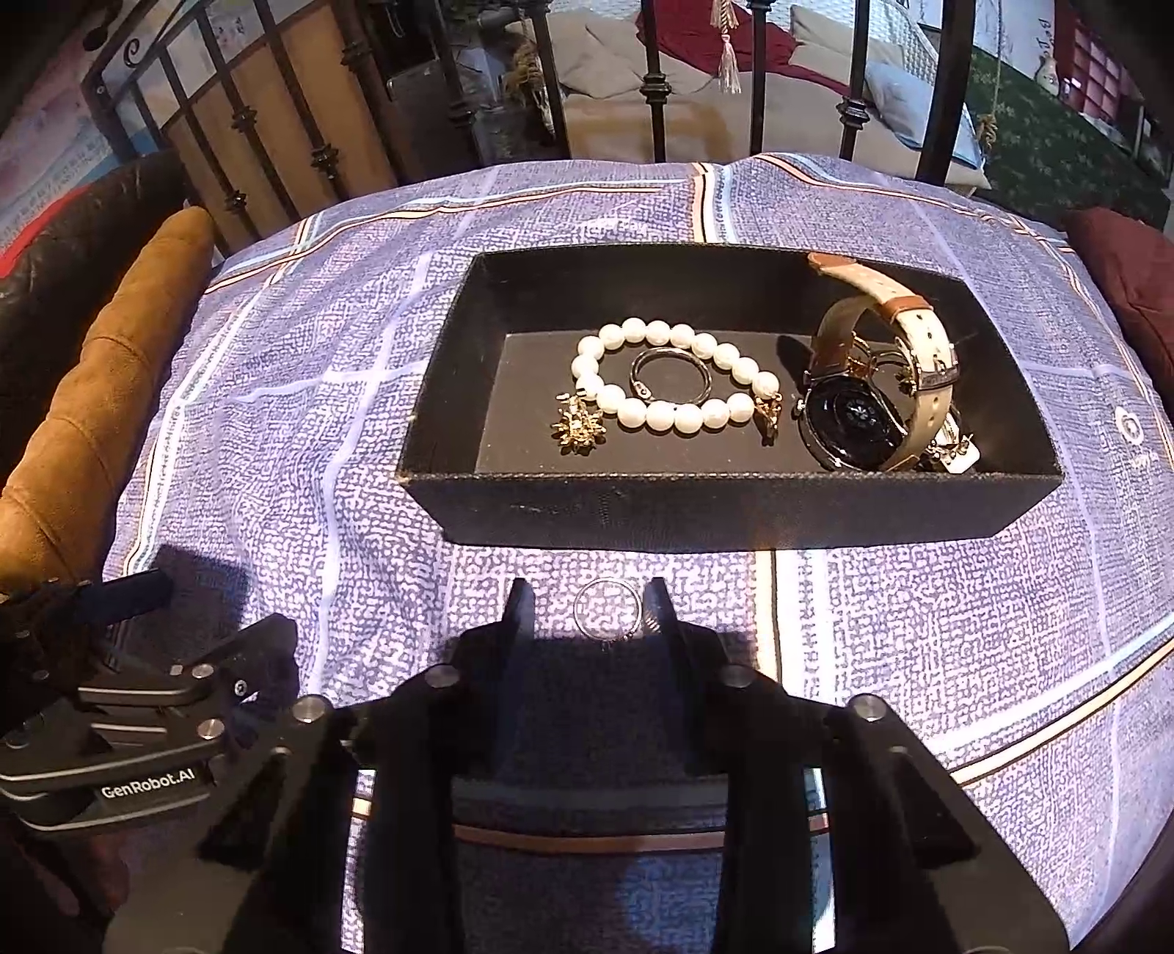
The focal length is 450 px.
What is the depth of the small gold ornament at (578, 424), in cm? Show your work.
Physical size ≈ 2.0 cm
Edge pixels: (578, 393), (578, 452)
Size in pixels = 452 − 393 = 59 px
Distance from the camera = focal length × physical size / size in pixels = 450 × 2.0 / 59 = 15.3 cm
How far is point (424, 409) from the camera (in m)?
0.117
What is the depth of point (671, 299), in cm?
16.0
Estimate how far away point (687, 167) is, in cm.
25.9
